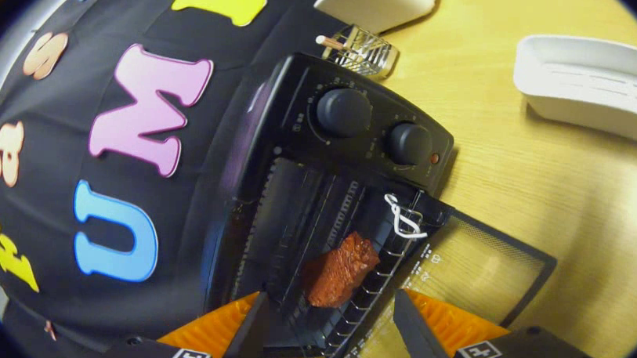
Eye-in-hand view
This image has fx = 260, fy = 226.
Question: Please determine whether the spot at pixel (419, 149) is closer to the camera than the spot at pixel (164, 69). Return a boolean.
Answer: true

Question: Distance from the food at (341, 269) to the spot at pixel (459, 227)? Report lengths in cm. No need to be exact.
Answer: 13

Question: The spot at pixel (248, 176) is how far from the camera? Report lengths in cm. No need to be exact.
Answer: 15

